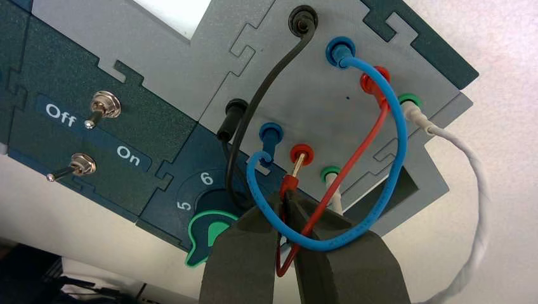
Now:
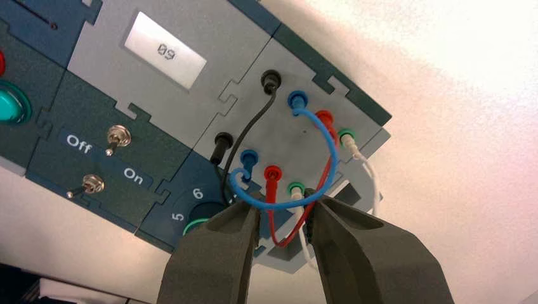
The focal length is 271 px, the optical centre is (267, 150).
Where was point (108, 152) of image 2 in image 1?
[88, 124]
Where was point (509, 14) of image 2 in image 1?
out of view
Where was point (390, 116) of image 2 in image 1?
[475, 74]
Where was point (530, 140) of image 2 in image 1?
out of view
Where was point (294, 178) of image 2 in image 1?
[330, 162]
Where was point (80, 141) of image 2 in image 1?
[62, 111]
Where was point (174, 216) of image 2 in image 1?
[179, 205]
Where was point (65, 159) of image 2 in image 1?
[48, 134]
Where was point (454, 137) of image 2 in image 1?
out of view
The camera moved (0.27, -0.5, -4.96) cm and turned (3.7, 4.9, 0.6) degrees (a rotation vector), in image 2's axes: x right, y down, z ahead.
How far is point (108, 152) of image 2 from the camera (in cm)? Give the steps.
Match in image 1: (88, 124)
Lens distortion: small
Without the rotation = (88, 124) rotated by (-3.7, -4.9, -0.6) degrees = (53, 143)
Disparity in x = 53 - 108 = -55 px
Pixels from centre = 53 - 267 = -214 px
Depth = (focal length * move right - pixels from centre * move ahead) / disparity = (271 * 0.27 - (-214) * (-4.96)) / (-55) = (73.17 - 1061.44) / (-55) = -988.27 / (-55) = 18.0 cm
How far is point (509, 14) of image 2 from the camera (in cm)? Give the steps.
Match in image 1: out of view, so can't triangulate
Depth ≈ 23.3 cm
